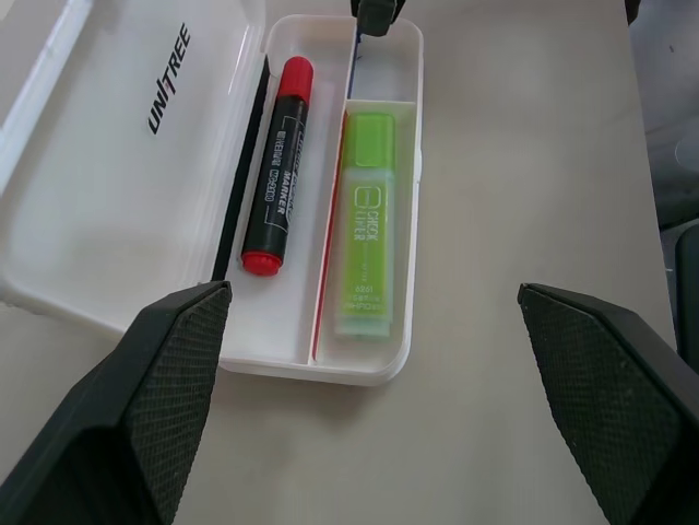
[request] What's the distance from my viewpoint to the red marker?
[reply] Estimated at 20.0 centimeters.
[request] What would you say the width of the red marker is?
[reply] Close to 1.7 centimeters.
